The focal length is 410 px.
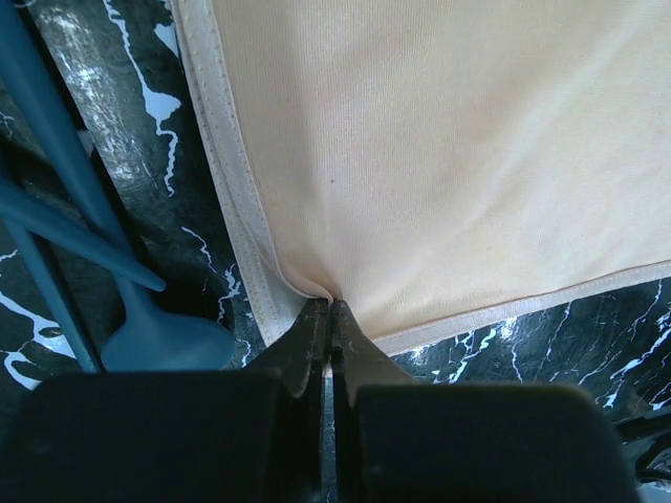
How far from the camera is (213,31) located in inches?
3.63

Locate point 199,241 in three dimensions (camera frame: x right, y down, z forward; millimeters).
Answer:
(-42, -4, 124)

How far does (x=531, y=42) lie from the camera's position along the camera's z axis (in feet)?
0.381

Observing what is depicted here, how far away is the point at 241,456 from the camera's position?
3.1 centimetres

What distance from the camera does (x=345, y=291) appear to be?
0.490 ft

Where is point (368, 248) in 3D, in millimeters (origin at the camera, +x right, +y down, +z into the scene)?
(11, -2, 142)

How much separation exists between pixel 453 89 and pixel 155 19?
3.13 inches

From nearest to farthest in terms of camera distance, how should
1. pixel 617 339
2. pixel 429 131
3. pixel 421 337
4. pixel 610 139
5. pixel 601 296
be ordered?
pixel 429 131 < pixel 610 139 < pixel 421 337 < pixel 601 296 < pixel 617 339

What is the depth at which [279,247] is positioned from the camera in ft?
0.426

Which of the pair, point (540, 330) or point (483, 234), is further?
point (540, 330)

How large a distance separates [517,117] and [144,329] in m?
0.133

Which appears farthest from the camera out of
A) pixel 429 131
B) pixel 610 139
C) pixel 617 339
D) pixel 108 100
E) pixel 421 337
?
pixel 617 339

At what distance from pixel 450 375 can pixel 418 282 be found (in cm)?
7.3

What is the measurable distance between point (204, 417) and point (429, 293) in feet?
0.461

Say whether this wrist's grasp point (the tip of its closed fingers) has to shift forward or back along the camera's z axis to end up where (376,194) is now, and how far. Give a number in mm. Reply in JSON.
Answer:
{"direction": "back", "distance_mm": 18}

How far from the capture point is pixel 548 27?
115 millimetres

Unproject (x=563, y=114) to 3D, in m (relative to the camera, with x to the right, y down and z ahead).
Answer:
(0.075, -0.047, 0.134)

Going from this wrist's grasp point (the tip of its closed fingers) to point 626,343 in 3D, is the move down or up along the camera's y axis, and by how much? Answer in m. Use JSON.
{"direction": "down", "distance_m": 0.032}

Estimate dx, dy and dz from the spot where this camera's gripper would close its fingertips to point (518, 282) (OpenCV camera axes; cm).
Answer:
(8.0, -0.8, 2.7)

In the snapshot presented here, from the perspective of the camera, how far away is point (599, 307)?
0.678 feet

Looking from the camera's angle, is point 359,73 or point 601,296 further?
point 601,296

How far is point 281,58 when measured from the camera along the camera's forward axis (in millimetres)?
101

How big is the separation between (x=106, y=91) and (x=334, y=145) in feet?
0.193

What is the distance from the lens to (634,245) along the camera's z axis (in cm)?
18.2

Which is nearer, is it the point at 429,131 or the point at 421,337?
the point at 429,131

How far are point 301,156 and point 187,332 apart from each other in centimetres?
6.6

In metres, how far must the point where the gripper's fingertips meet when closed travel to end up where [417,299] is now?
0.037
